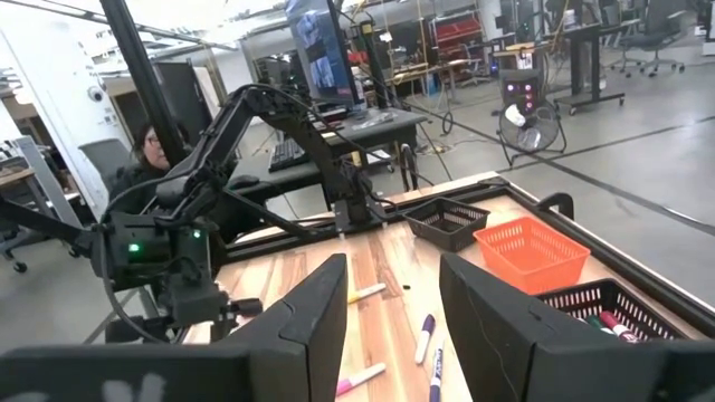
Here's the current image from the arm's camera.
**Question:** side-to-side offset of the pink-capped marker @ (363, 377) from fingertips
(in cm)
**Answer:** 0.4 cm left

**Question:** how far do the fingers have to go forward to get to the pink-capped marker @ (363, 377)
a) 118.9 cm b) 56.1 cm c) 26.5 cm
**Answer:** c)

**Question:** What vertical offset, in the gripper frame, lies between the pink-capped marker @ (363, 377) and the gripper's approach axis?
a) 32.4 cm down b) 32.4 cm up
**Answer:** a)

